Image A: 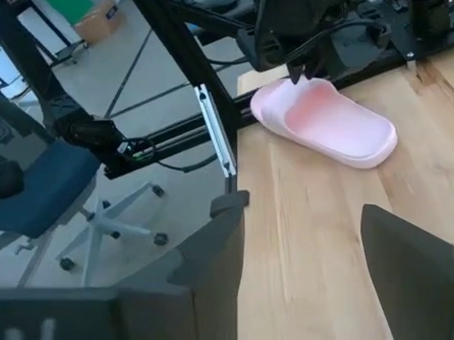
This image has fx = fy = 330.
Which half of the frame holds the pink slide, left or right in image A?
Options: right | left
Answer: right
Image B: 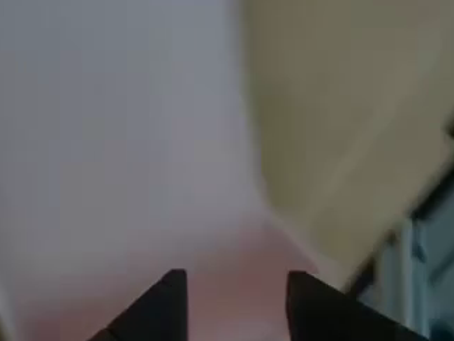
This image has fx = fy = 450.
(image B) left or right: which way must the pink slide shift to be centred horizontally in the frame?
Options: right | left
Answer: right
